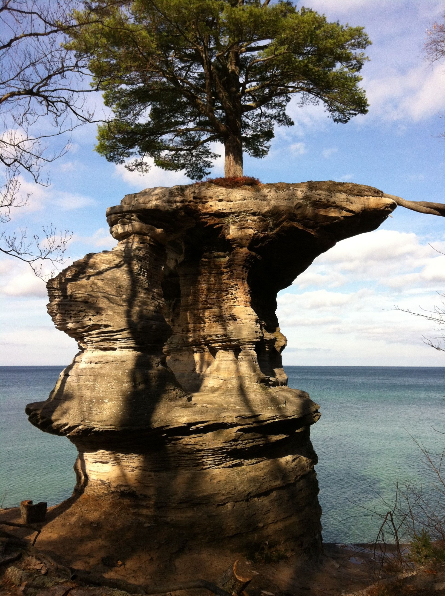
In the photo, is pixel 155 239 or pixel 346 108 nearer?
pixel 155 239

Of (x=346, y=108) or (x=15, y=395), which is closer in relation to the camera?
(x=346, y=108)

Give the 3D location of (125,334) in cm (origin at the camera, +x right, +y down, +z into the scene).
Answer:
(-190, 73, 827)

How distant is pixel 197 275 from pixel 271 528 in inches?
245

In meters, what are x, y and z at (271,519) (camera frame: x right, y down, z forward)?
(1.01, 4.61, 8.72)

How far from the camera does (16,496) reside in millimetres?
17406

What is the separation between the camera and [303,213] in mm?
10375

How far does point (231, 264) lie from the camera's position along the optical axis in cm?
1079

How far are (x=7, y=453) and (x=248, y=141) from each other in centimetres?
2160

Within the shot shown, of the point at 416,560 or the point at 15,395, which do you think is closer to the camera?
the point at 416,560

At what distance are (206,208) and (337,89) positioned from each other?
5533mm

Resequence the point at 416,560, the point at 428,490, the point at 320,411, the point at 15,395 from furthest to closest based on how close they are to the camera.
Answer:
the point at 15,395, the point at 320,411, the point at 428,490, the point at 416,560

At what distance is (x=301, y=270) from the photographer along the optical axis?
510 inches

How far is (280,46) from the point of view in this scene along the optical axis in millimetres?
10844

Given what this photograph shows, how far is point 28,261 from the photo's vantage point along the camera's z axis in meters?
6.52

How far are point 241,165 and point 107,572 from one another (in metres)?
10.3

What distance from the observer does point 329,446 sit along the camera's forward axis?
2619 cm

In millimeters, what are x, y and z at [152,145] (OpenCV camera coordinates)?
(-2258, -4920, 13500)

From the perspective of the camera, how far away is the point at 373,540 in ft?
47.6

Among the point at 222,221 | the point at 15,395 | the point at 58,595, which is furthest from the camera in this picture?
the point at 15,395

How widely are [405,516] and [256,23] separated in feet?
34.9

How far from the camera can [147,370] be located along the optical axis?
828 centimetres

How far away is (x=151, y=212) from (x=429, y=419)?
1407 inches
